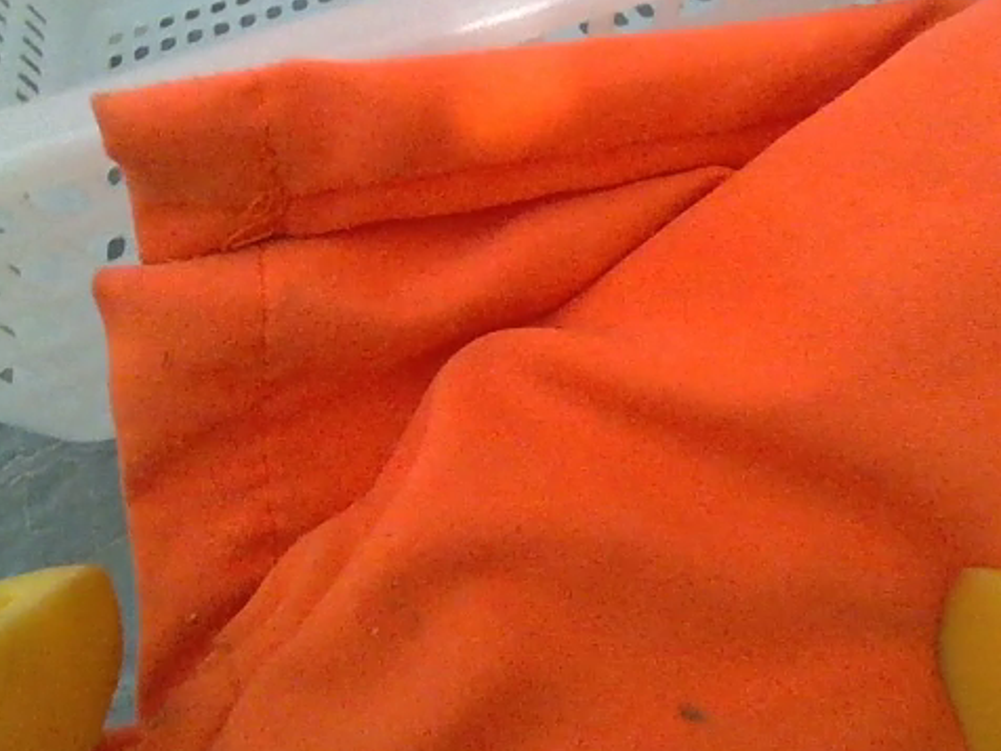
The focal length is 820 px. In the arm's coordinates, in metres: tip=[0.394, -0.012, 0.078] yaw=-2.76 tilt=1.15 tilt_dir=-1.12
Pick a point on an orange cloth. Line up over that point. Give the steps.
Orange cloth: pixel (690, 436)
Where the gripper would land: (533, 609)
Offset right in the image ≈ 0.020 m
Offset up in the image ≈ 0.014 m
Image right, in the arm's axes = (cos(yaw), sin(yaw)) = (cos(-2.76), sin(-2.76)) = (-0.928, -0.372)
Image up, in the arm's axes = (-sin(yaw), cos(yaw)) = (0.372, -0.928)
Move = offset right × image right + offset up × image up = 0.020 × (-0.928, -0.372) + 0.014 × (0.372, -0.928) = (-0.013, -0.020) m
New position = tip + move = (0.394, -0.012) + (-0.013, -0.020) = (0.381, -0.032) m
Length of the move = √((-0.013)² + (-0.020)²) = 0.024 m
Lined up already (within 0.02 m)? 0.024 ≥ 0.02, so no
